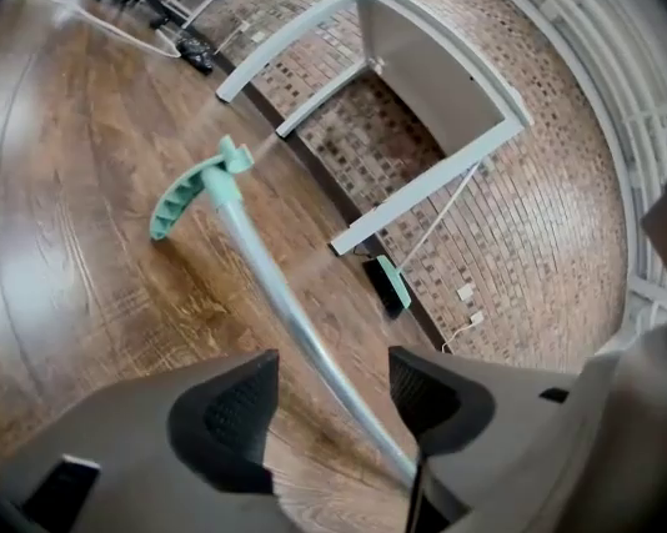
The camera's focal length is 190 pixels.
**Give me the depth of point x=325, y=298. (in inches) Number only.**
13.7

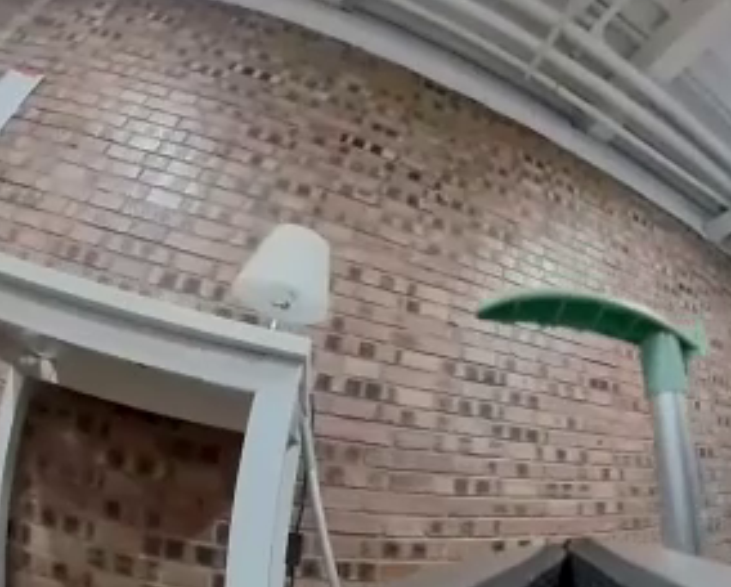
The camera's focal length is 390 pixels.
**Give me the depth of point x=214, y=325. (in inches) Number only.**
19.9

